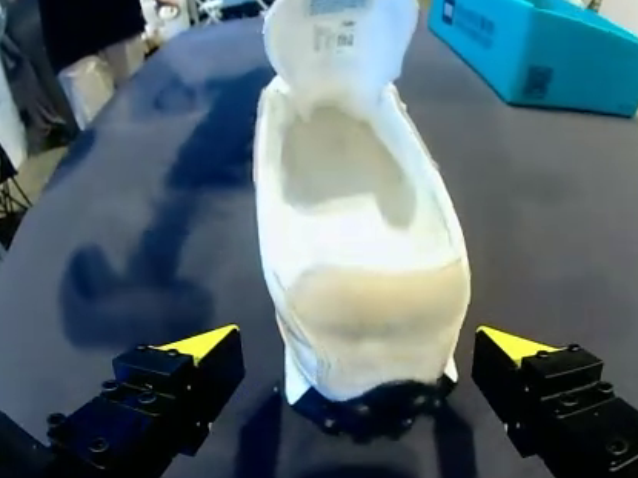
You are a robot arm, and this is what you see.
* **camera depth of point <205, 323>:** 20.0 centimetres
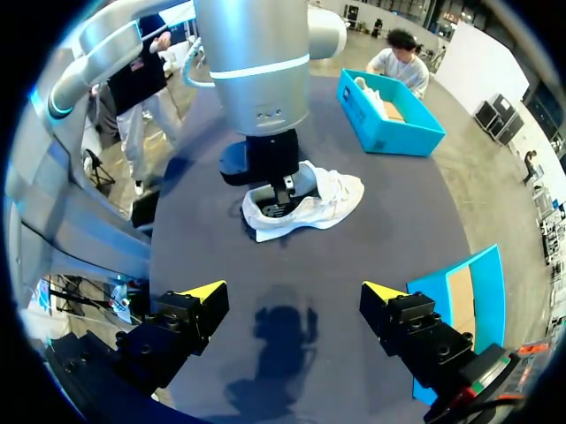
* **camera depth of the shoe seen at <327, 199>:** 35.5 centimetres
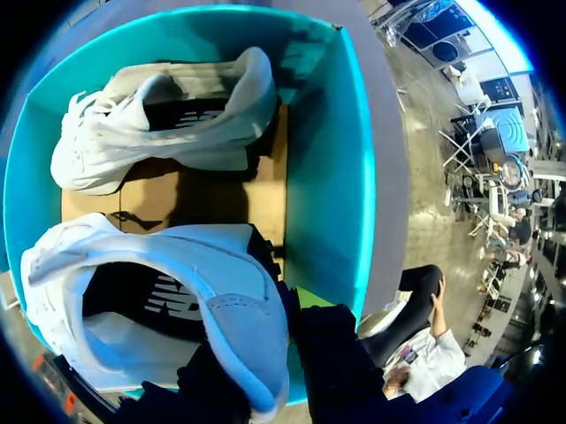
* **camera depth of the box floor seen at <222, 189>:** 20.1 centimetres
